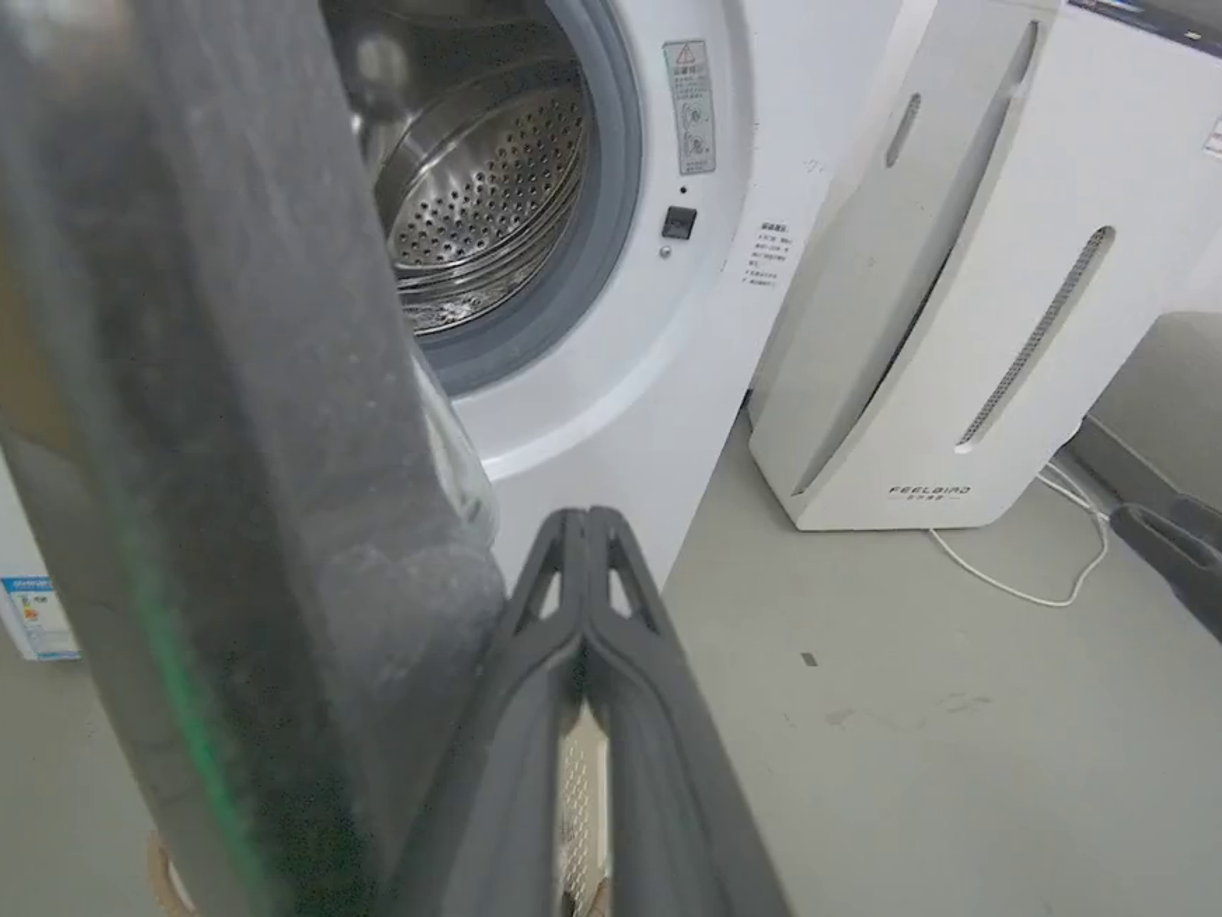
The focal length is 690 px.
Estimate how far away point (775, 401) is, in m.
1.063
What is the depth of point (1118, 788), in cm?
77.0
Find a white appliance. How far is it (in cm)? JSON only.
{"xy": [1089, 110], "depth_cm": 63.4}
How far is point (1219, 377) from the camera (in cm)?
109.8
